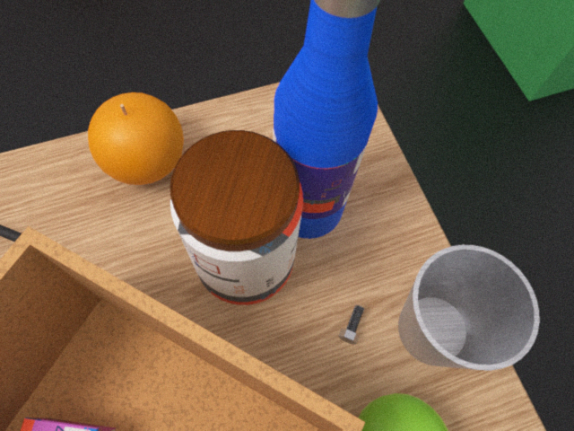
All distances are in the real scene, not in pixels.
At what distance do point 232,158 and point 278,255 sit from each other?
6.3 centimetres

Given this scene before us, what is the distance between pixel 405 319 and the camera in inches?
12.49

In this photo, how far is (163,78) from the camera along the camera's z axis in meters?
1.47

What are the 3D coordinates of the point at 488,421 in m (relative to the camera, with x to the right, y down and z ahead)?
(0.142, 0.146, 0.334)

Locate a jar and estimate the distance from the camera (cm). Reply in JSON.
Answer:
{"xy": [238, 214], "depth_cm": 25.2}

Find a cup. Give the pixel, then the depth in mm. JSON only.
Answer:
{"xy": [469, 311], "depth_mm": 349}

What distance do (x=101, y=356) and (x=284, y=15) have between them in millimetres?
1481

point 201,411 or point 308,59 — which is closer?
point 308,59

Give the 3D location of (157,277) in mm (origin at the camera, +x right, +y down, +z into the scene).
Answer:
(-101, 48, 368)

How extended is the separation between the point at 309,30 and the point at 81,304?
24.3 cm

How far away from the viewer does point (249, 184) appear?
0.850 feet

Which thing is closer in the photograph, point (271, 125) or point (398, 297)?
point (398, 297)

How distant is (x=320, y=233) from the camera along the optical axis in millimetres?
378

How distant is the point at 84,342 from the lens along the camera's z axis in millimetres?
343

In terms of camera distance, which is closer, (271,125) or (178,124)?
(178,124)

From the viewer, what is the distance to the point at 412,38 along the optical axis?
5.169ft

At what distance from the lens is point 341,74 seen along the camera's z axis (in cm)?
22.7

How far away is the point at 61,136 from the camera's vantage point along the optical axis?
1.37 m

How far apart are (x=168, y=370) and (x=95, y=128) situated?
0.604ft
